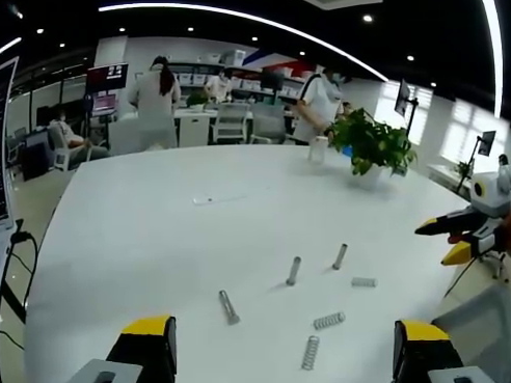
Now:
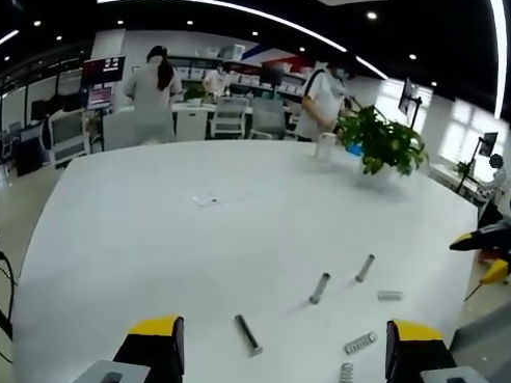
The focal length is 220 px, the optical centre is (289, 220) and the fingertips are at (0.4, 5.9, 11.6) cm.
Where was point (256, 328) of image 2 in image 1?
[236, 302]
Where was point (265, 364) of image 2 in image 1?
[241, 333]
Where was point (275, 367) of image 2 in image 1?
[250, 337]
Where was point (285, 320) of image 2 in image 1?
[263, 297]
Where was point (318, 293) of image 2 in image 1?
[293, 275]
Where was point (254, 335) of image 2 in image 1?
[234, 307]
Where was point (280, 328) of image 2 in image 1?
[258, 304]
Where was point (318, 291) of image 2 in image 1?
[292, 273]
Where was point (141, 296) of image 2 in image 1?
[141, 280]
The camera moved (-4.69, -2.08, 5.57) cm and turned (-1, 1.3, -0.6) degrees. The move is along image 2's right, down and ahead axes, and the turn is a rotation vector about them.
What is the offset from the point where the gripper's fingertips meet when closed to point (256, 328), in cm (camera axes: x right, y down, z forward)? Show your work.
In image 1: (236, 302)
Lens distortion: too large to triangulate
Estimated depth ≈ 26.2 cm
Right of the camera ≈ -4.3 cm
Down from the camera ≈ 14.2 cm
Offset = (right, down, depth) - fingertips = (-4.3, 14.2, 26.2) - (0.4, 5.9, 11.6) = (-4.7, 8.3, 14.6) cm
If I closed now, would that point be between the fingertips? no
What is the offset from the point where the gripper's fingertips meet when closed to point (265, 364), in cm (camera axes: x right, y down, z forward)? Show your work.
In image 1: (241, 333)
Lens distortion: too large to triangulate
Estimated depth ≈ 22.0 cm
Right of the camera ≈ -2.9 cm
Down from the camera ≈ 17.1 cm
Offset = (right, down, depth) - fingertips = (-2.9, 17.1, 22.0) - (0.4, 5.9, 11.6) = (-3.3, 11.2, 10.4) cm
If I closed now, would that point be between the fingertips? no
